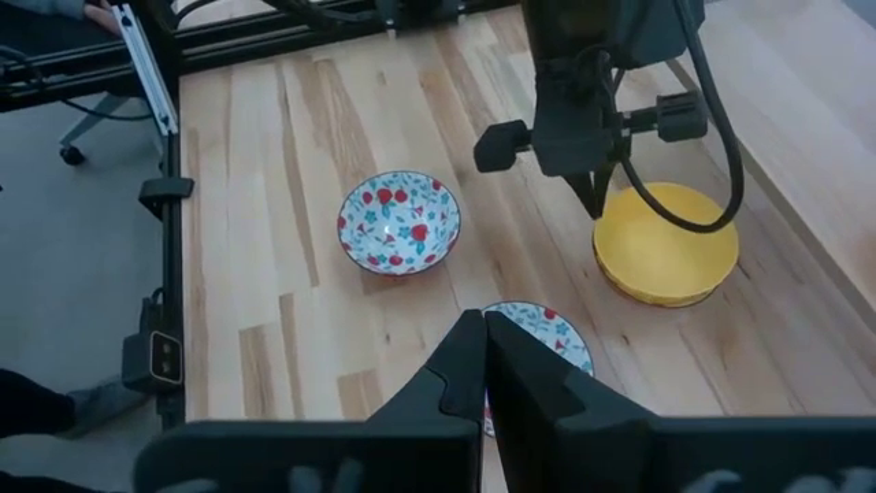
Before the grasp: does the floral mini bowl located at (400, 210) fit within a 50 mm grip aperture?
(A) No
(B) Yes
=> A
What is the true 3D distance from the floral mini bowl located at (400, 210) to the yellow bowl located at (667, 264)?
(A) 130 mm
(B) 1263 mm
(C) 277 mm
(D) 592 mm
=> C
